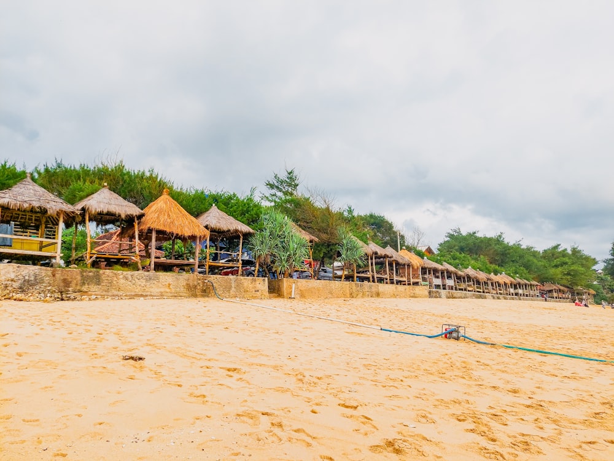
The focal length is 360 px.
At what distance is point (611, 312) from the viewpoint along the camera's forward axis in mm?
24234

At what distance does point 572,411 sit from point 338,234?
16423 mm

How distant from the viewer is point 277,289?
14.5 m

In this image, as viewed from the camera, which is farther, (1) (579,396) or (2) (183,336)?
(2) (183,336)

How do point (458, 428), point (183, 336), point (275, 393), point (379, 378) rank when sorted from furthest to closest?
1. point (183, 336)
2. point (379, 378)
3. point (275, 393)
4. point (458, 428)

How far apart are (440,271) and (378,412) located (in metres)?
31.7

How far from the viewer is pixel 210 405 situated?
2752 mm

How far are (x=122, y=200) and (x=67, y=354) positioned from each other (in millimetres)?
9350

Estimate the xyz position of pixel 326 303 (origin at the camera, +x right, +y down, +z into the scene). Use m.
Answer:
(0.73, 2.68, 13.00)

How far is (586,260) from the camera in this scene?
2611 inches

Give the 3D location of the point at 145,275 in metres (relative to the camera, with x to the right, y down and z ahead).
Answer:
(-4.83, 1.33, 10.67)

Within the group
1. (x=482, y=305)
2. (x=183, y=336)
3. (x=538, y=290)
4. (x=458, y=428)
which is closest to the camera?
(x=458, y=428)

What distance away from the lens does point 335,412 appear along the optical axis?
2.82 metres

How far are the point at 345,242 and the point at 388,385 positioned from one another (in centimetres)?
1534

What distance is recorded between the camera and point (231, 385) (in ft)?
10.9

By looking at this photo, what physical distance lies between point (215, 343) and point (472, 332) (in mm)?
6365

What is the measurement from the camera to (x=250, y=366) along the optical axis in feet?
13.2

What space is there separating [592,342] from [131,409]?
942 centimetres

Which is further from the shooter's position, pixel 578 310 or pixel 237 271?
pixel 578 310

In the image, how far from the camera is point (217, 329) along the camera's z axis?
618 centimetres

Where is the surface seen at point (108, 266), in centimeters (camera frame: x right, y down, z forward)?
(-782, 141, 1401)

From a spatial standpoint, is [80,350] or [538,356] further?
[538,356]

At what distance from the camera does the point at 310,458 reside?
2.05 m
